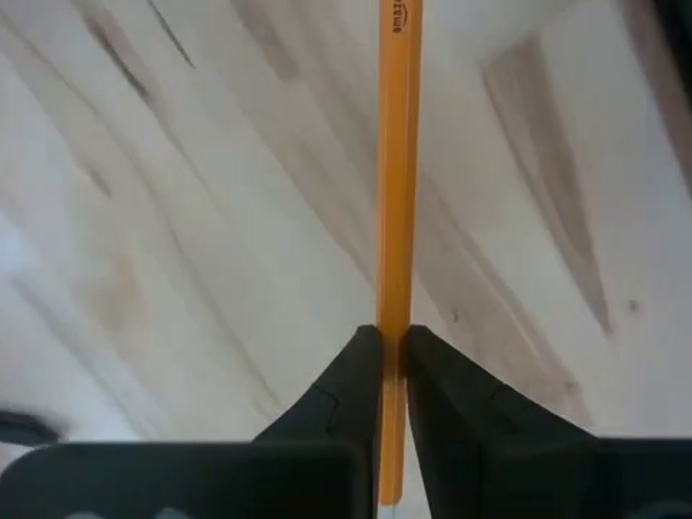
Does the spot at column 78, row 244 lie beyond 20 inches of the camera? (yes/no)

No.

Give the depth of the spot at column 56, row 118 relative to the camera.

About 0.168 meters.

